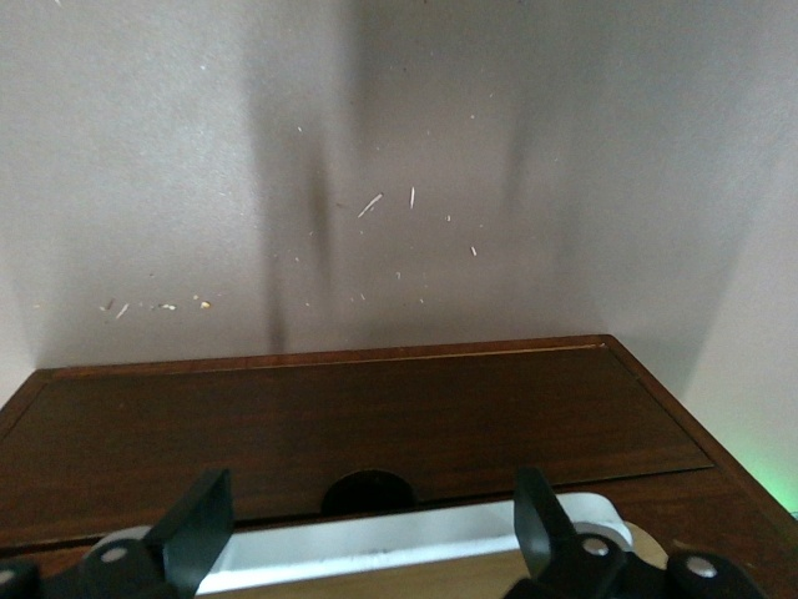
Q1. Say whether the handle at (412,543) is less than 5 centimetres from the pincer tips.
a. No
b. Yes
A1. b. Yes

